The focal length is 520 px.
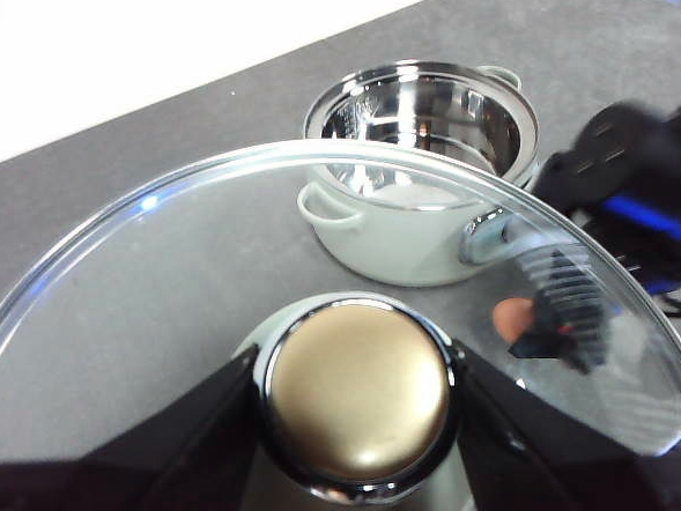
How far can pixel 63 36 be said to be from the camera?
699 mm

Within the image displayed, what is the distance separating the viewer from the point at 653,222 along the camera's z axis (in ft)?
0.974

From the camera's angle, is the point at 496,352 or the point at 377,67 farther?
the point at 377,67

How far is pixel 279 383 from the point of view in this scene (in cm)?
10.5

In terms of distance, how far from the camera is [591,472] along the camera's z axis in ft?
0.213

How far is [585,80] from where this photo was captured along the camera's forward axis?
30.54 inches

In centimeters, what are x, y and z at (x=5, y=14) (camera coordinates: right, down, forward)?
(-40.7, -29.3, 64.6)

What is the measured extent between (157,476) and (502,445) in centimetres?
5.6

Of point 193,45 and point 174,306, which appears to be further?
point 193,45

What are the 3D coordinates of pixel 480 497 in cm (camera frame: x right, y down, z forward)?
(2.7, 4.7, 10.2)

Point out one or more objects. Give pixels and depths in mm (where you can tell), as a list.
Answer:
- clear glass lid (150, 274)
- pot (422, 223): 455 mm
- egg (511, 318)

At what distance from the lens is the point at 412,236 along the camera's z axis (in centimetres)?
46.9

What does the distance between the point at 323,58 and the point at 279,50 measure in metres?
0.081

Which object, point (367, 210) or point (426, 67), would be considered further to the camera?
point (426, 67)

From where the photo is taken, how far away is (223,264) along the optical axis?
0.551 m

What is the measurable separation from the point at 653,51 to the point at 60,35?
0.862 m

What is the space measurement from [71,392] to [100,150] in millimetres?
416

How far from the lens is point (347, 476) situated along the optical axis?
0.316 ft
